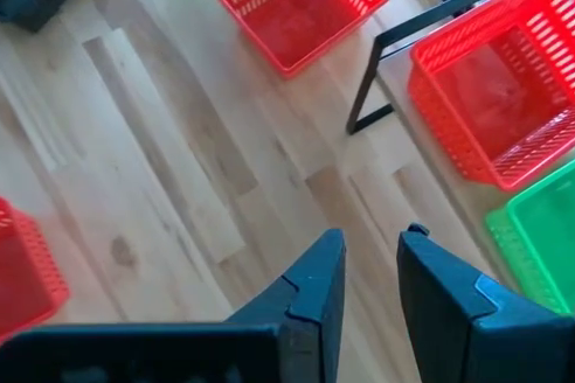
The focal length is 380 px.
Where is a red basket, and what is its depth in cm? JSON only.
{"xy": [530, 71], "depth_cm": 32.3}
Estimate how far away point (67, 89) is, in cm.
40.3
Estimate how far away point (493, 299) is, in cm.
6.5
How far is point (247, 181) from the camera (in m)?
0.418
